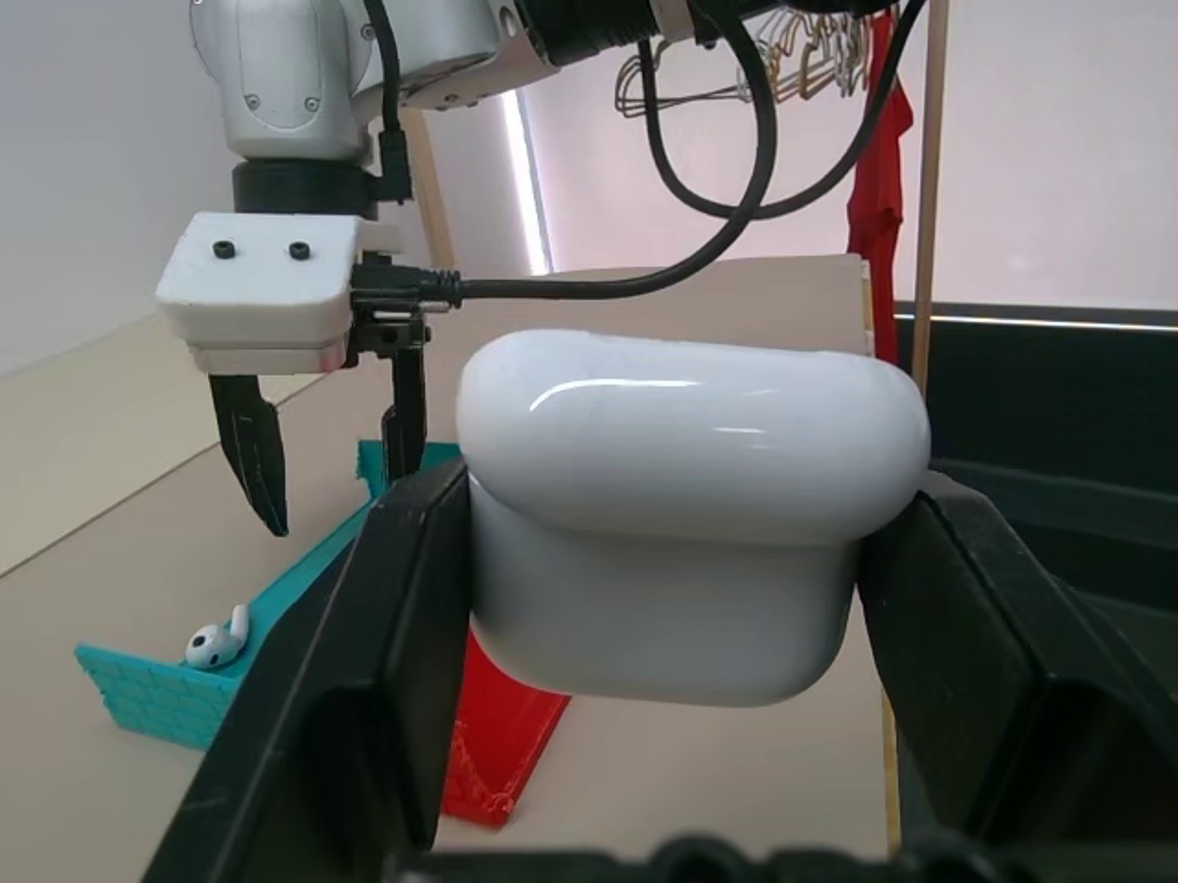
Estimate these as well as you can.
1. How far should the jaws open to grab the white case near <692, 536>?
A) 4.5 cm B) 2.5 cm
A)
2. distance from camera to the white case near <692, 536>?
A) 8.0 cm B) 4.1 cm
A)
